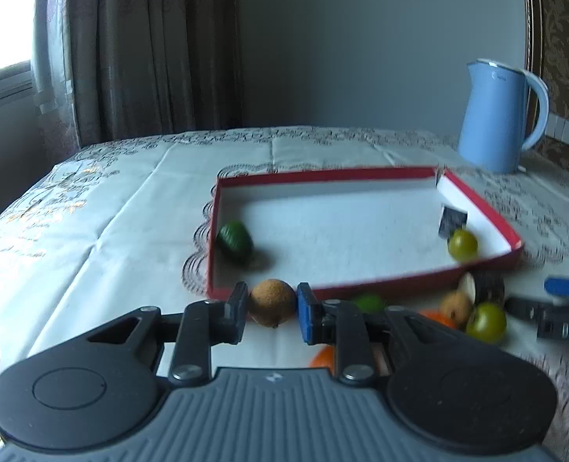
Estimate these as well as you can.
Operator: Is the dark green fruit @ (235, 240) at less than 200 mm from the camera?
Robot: no
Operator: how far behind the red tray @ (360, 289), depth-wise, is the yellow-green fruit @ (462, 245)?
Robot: 43 mm
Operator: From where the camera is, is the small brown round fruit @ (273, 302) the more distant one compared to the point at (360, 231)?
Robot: no
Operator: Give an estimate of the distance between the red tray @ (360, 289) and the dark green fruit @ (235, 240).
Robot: 112 mm
